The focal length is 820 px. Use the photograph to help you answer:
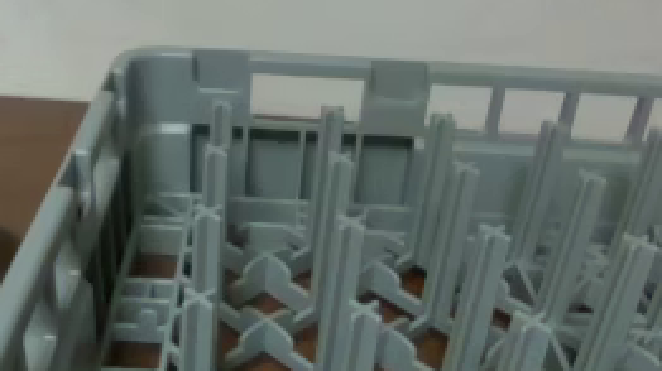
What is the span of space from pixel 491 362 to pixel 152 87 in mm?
213

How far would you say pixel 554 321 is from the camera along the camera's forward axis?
39.3 cm

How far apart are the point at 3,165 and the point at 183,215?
0.491 ft

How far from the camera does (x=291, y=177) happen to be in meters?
0.452

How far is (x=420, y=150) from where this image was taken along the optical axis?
1.503ft

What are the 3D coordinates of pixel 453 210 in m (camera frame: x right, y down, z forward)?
(0.056, 0.012, 0.396)

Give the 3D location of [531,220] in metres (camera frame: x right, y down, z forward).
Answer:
(0.102, 0.019, 0.442)

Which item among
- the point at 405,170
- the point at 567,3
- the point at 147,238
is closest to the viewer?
the point at 147,238

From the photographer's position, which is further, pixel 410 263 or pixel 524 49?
pixel 524 49

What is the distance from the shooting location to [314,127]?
0.442m

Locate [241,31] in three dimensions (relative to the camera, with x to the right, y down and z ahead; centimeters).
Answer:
(-6.5, -11.0, 59.0)

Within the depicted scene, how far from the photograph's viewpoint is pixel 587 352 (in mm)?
346

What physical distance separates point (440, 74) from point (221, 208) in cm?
14.0

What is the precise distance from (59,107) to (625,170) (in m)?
0.387

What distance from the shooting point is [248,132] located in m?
0.438

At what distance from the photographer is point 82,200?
0.304 metres

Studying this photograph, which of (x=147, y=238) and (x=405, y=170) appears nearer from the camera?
(x=147, y=238)

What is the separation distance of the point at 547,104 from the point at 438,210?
226 millimetres

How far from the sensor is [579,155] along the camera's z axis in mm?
448

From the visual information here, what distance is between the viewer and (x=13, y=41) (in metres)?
0.589

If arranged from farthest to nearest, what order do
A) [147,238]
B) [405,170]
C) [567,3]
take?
[567,3] > [405,170] > [147,238]

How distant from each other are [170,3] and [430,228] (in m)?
0.267
